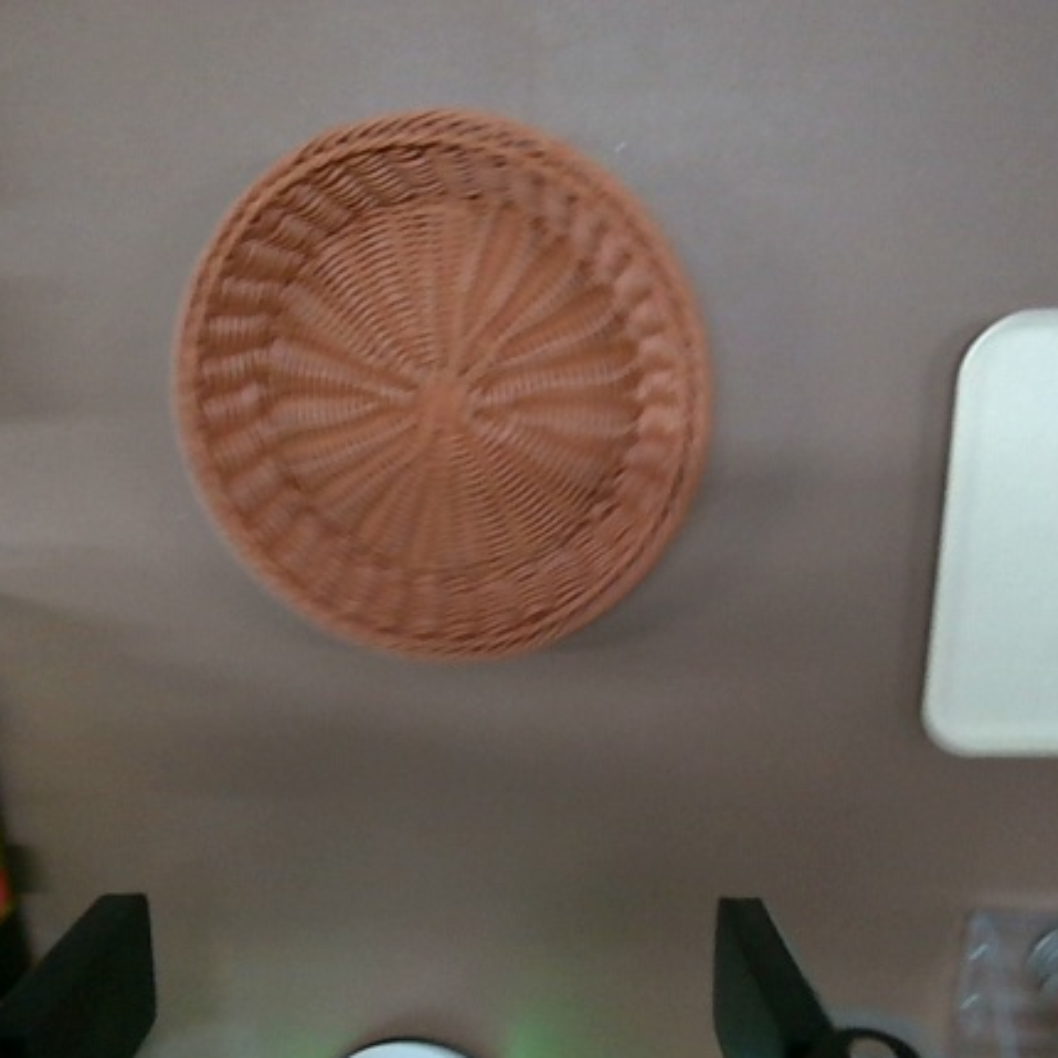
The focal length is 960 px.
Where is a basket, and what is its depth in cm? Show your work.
Pixel: (440, 383)
Endpoints: (442, 109), (442, 657)
Size in pixels = 657 - 109 = 548 px
Actual size: about 29.2 cm
Distance = focal length * actual size / size in pixels = 960 * 29.2 / 548 = 51.2 cm
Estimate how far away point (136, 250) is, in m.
0.561
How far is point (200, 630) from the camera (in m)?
0.640
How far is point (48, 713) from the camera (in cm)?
67.5
